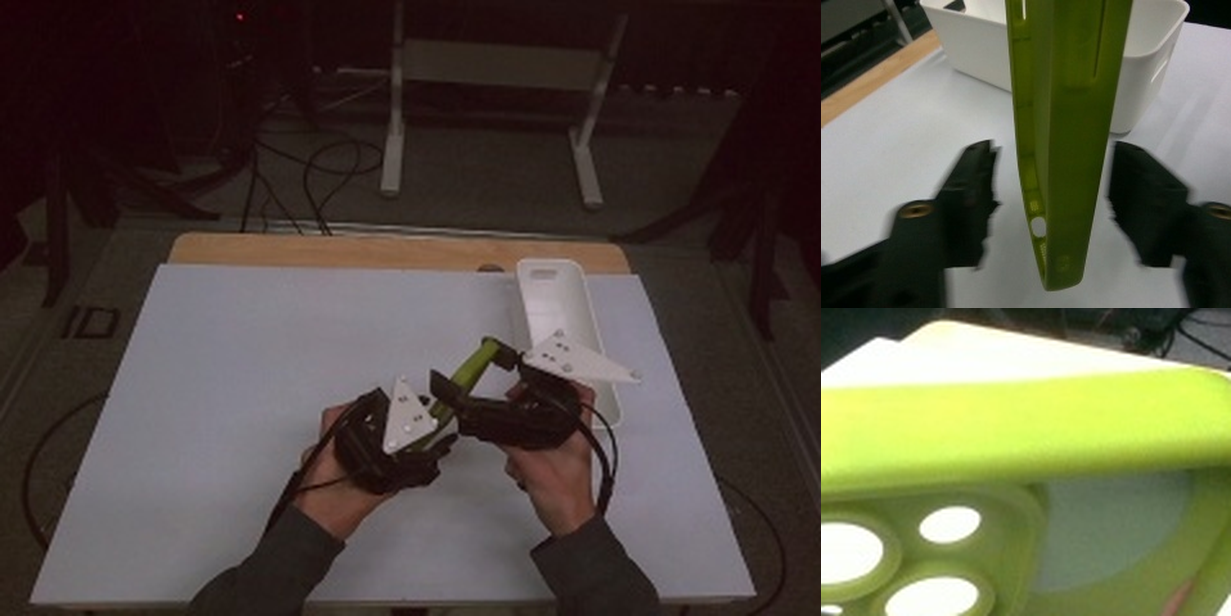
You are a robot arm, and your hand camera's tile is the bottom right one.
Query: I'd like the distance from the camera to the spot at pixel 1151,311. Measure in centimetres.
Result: 172.3 cm
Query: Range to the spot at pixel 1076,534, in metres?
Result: 0.079 m
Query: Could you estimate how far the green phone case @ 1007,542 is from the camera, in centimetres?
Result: 7.5 cm
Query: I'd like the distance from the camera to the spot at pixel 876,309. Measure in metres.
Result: 1.462 m
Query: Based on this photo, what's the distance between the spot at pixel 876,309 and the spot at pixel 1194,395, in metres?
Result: 1.498 m
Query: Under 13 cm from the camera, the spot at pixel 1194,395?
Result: yes
